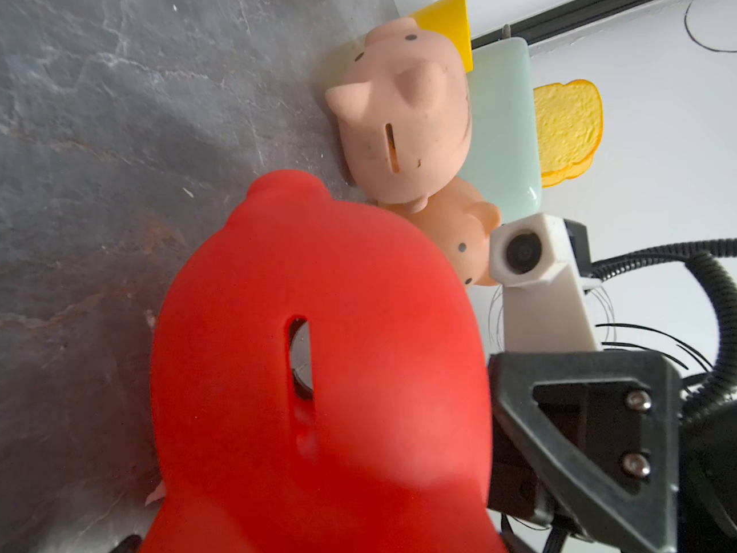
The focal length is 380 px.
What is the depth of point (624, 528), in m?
0.119
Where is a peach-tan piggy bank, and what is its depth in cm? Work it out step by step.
Location: (399, 104)
Opposite edges: (341, 137), (468, 94)
Apparent size = √((468 - 341)² + (137 - 94)²) = 134 px
Physical size ≈ 9.2 cm
Depth = focal length × physical size / apparent size = 380 × 9.2 / 134 = 26.1 cm
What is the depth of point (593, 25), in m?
0.660
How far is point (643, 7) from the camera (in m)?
0.630
